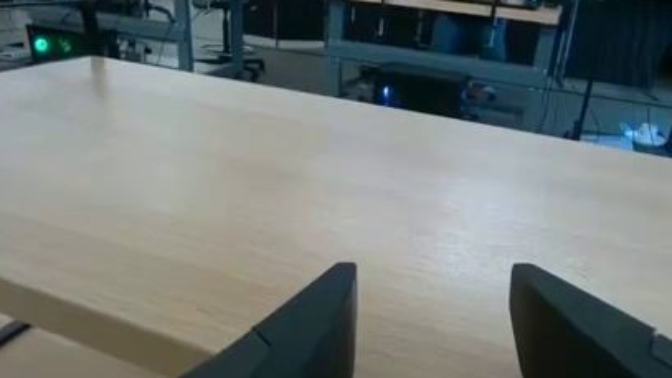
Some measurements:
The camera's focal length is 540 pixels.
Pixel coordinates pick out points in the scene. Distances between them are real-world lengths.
pixel (319, 193)–pixel (507, 83) distance = 2.87 m
pixel (522, 2) vs pixel (514, 155) closest = pixel (514, 155)
3D dist pixel (99, 122) to pixel (514, 155) = 0.18 m
distance from pixel (461, 56) to pixel (357, 9) = 0.71 m
camera-nearest of pixel (319, 193) and pixel (99, 122) = pixel (319, 193)
pixel (357, 9) depth value = 3.18 m
depth to pixel (461, 56) = 2.91 m
pixel (507, 83) camera depth = 2.82 m
